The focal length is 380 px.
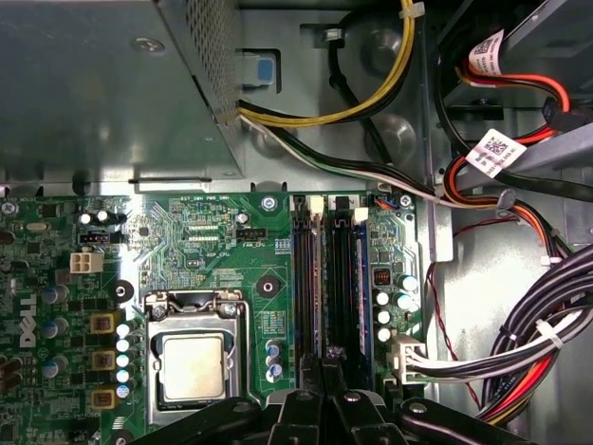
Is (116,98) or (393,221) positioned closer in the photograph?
(116,98)

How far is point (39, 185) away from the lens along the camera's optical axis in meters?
0.20

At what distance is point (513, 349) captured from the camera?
0.486ft

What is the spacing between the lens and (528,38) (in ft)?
0.46

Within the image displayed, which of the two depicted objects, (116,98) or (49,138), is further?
(49,138)

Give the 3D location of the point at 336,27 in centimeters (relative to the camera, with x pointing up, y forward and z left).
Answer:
(11.3, 21.8, -2.3)

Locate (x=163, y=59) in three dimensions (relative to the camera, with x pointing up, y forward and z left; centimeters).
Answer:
(3.3, 7.6, 2.7)

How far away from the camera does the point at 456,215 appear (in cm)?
21.6

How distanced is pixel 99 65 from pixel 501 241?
0.22 m

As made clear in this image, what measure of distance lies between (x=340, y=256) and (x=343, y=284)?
0.01m

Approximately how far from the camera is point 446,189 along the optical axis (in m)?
0.18

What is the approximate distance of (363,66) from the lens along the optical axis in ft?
0.72

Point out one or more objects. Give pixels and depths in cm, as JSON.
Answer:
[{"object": "green motherboard", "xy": [198, 235], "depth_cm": 19.6}, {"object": "CPU socket", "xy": [192, 366], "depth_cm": 18.5}]

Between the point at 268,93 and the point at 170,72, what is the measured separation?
13.9 centimetres

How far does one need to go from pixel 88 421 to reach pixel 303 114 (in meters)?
0.20

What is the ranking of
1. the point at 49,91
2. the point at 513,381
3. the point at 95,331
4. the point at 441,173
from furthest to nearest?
the point at 441,173, the point at 95,331, the point at 513,381, the point at 49,91

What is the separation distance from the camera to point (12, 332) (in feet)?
0.61

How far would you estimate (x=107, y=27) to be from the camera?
0.212 feet
